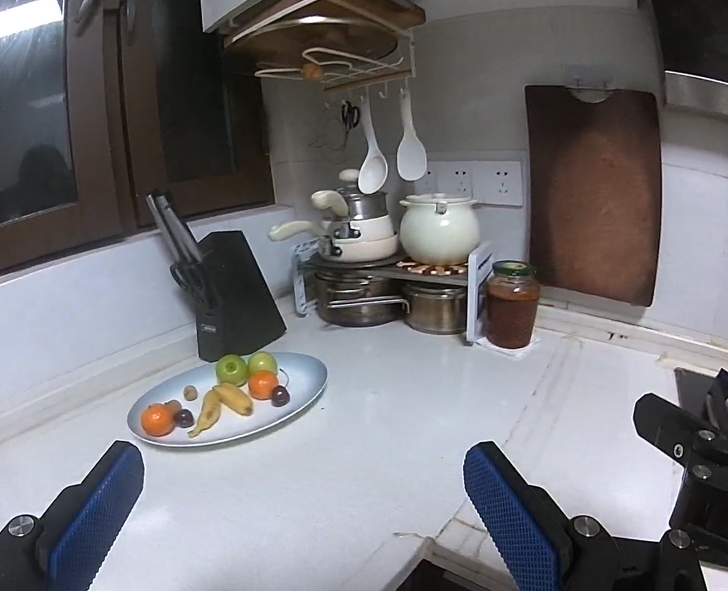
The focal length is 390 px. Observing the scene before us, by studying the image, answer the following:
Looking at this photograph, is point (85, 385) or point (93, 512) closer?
point (93, 512)

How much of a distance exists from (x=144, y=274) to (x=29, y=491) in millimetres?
427

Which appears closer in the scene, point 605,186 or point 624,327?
point 605,186

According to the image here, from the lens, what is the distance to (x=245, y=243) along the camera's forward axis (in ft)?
2.18

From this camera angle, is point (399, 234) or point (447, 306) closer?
point (447, 306)

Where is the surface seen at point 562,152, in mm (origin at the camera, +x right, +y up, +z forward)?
(380, 272, 629)

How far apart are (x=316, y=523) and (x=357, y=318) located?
20.16 inches

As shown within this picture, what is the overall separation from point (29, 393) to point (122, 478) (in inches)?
24.72

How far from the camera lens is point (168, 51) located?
63.5 cm

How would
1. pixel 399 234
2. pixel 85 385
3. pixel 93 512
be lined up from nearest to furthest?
pixel 93 512
pixel 85 385
pixel 399 234

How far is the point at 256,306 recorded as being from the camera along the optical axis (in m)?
0.71

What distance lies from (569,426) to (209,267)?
1.961 feet

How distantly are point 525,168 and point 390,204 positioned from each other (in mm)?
339

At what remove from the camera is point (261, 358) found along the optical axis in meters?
0.59

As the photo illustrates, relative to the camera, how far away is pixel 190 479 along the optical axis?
1.248 feet

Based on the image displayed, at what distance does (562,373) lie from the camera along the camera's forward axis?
58.5cm

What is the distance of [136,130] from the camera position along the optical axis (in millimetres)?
615

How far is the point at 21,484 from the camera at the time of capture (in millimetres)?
317

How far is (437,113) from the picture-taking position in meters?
0.78

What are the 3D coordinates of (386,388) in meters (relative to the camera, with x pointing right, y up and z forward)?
(0.036, -0.139, 0.573)

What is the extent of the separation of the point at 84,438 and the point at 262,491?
31.2 cm

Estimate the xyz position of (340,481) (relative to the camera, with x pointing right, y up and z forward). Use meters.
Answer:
(-0.022, -0.201, 0.387)

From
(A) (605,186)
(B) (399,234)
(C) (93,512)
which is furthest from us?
(B) (399,234)
